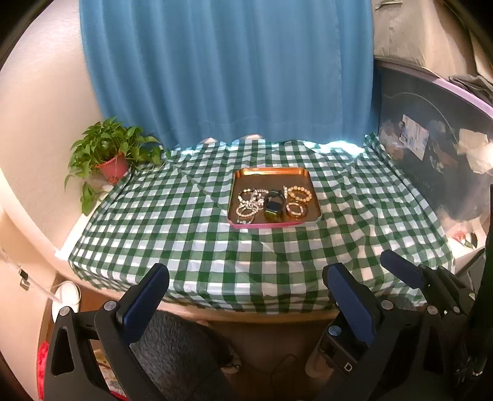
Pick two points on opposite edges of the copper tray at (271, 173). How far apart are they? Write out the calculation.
Actual size ≈ 26.1 cm
Opposite edges: (230, 198), (317, 198)
Size in the image = 317 − 230 = 87 px
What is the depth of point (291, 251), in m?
0.42
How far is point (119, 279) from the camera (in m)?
0.40
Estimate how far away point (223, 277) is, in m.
0.39
